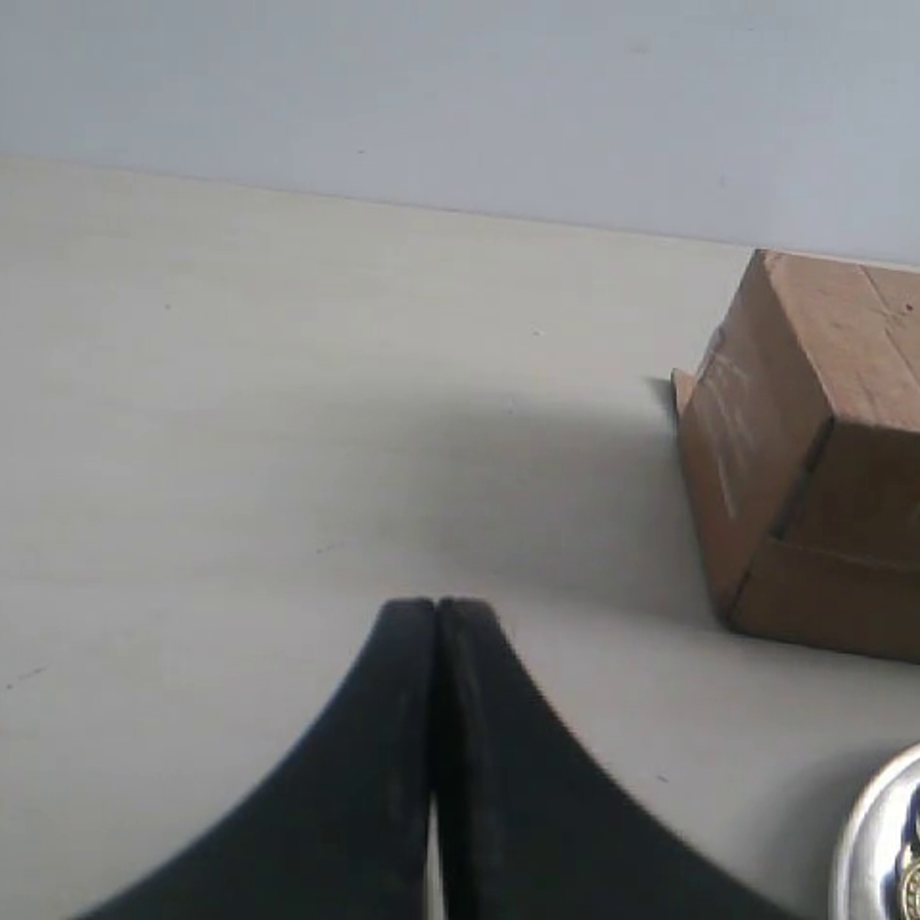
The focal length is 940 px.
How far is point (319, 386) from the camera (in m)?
0.47
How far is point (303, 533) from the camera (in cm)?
38.5
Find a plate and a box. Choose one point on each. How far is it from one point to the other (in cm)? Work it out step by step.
Plate: pixel (873, 825), depth ≈ 29.4 cm
Box: pixel (899, 501), depth ≈ 32.4 cm
Gap in the image plane ≈ 10.0 cm
Depth gap = 32.4 − 29.4 = 3.0 cm
Straight-line distance = √(gap in the image plane² + depth gap²) = √(10.0² + 3.0²) = 10.4 cm
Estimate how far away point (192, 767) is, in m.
0.29
